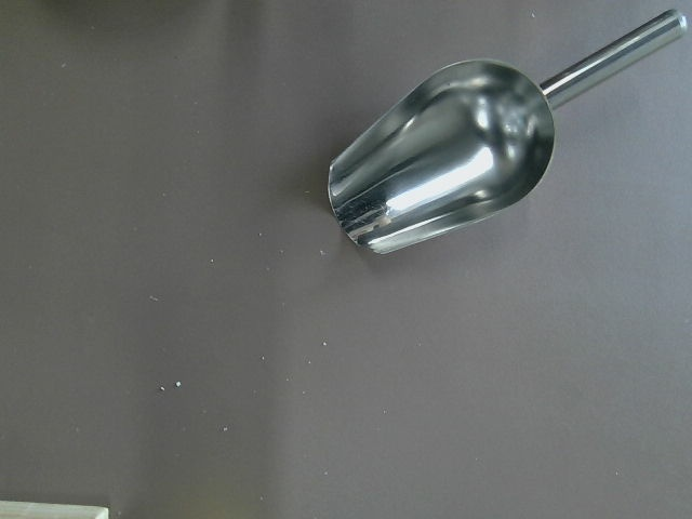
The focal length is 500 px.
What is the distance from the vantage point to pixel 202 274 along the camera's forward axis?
339 millimetres

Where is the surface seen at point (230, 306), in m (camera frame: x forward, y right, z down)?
(0.338, -0.079, 0.033)

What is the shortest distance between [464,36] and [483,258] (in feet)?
0.511

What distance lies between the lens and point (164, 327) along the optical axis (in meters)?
0.337

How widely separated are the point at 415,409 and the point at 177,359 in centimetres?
16.3

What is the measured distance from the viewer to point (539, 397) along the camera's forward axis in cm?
33.7

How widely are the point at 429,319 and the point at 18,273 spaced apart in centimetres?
28.0

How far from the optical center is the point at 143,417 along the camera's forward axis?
0.334 meters

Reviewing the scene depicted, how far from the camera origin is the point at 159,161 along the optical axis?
13.47 inches

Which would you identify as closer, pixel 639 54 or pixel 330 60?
pixel 639 54

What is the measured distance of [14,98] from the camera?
1.126 feet

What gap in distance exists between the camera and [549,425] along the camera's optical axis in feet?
1.102

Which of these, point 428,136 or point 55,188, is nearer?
point 428,136

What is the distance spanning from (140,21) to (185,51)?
0.039 metres

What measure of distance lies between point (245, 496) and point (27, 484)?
146mm

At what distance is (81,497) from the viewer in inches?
13.03

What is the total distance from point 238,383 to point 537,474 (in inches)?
8.25

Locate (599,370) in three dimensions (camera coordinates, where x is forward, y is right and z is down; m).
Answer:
(0.338, 0.170, 0.076)

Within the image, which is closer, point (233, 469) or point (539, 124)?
point (539, 124)

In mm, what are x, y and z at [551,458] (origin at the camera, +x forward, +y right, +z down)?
(335, 137, 135)

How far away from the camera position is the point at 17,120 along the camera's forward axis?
34.2 cm
